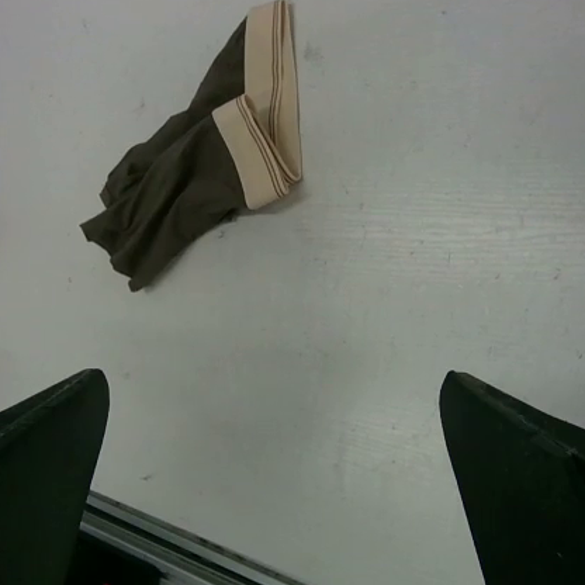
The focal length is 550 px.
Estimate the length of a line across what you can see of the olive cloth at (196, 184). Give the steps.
Physical size ≈ 24.7 cm
Opposite edges: (121, 272), (294, 72)
Apparent size = sqrt((294 - 121)^2 + (272 - 72)^2) = 264 px
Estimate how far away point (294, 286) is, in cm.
46.0
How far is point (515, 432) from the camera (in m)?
0.10
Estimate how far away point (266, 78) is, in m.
0.46
